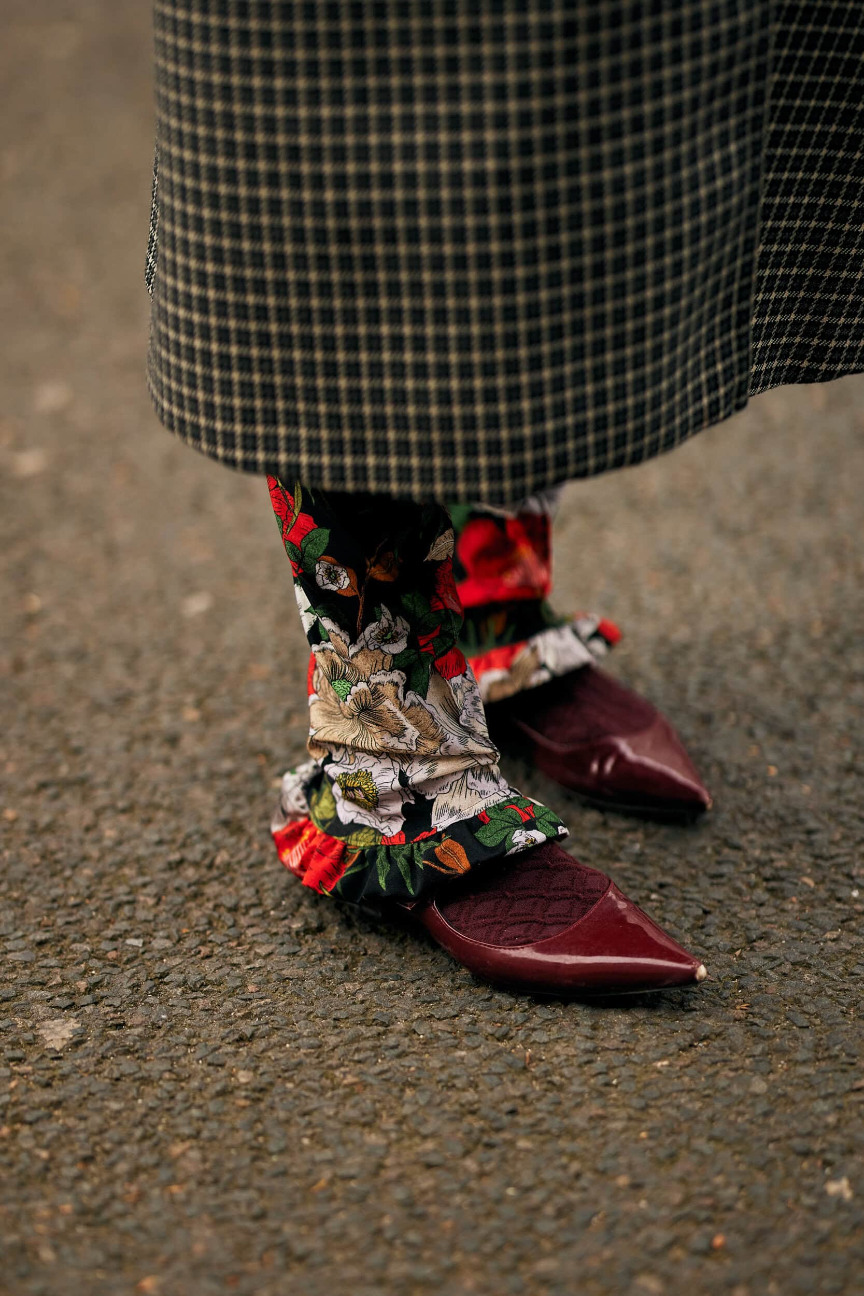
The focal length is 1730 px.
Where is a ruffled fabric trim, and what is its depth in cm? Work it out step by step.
Location: (395, 851)
Opposite edges: (276, 849), (566, 833)
Apparent size = √((566 − 276)² + (849 − 833)²) = 290 px
Physical size ≈ 17.5 cm
Distance from the camera = focal length × physical size ÷ apparent size = 1730 × 17.5 ÷ 290 = 104.4 cm
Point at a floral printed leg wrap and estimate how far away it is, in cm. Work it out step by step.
Location: (389, 706)
Opposite edges: (354, 496), (416, 897)
Apparent size = √((416 − 354)² + (897 − 496)²) = 406 px
Physical size ≈ 23.9 cm
Distance from the camera = focal length × physical size ÷ apparent size = 1730 × 23.9 ÷ 406 = 101.8 cm
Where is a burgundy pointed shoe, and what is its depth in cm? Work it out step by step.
Location: (554, 928)
Opposite edges: (412, 905), (702, 965)
Apparent size = √((702 − 412)² + (965 − 905)²) = 296 px
Physical size ≈ 17.4 cm
Distance from the camera = focal length × physical size ÷ apparent size = 1730 × 17.4 ÷ 296 = 101.7 cm
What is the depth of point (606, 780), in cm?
118.2
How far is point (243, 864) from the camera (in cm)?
115.8
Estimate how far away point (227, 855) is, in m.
1.17
